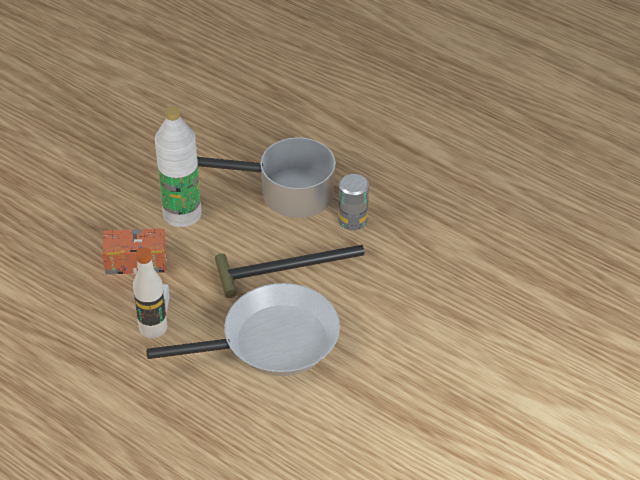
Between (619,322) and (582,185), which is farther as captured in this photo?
(582,185)

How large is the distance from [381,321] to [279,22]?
3.460ft

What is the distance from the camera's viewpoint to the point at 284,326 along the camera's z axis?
293.5cm

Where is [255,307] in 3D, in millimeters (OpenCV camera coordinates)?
(-138, 144, 2959)

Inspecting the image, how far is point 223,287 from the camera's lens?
2991 mm

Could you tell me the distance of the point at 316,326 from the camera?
2.94m

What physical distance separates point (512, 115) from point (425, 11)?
1.502 ft

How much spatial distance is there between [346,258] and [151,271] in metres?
0.48

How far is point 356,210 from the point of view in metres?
3.08

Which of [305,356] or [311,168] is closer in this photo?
[305,356]

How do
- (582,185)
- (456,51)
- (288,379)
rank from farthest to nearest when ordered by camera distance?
(456,51) > (582,185) > (288,379)

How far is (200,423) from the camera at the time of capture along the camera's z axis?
9.076 ft

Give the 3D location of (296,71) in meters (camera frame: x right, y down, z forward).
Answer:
(-0.060, -0.428, 3.519)

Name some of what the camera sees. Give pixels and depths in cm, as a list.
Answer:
- pan (273,330): 292.7 cm
- hammer (278,265): 303.0 cm

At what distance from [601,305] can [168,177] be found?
97.8cm

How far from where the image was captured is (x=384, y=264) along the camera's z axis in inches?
120.64

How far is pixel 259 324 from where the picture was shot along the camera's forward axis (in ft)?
9.64

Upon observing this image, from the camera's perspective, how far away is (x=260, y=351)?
2.89 meters
